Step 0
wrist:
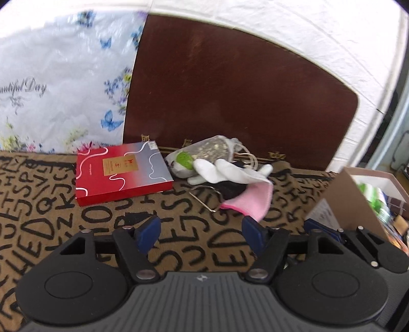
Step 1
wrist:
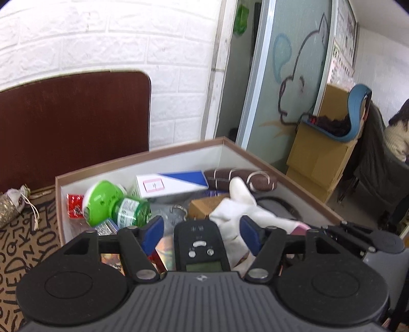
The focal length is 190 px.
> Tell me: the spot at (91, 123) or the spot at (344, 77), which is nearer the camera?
spot at (91, 123)
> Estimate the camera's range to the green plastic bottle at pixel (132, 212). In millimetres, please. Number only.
192
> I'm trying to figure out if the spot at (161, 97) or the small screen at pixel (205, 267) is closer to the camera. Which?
small screen at pixel (205, 267)
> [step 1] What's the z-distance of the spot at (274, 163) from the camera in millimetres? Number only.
1029
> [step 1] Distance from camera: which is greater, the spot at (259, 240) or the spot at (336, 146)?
spot at (336, 146)
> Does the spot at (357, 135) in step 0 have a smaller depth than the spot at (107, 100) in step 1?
Nope.
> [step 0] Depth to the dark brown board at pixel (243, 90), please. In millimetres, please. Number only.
287
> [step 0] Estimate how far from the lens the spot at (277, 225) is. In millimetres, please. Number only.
265
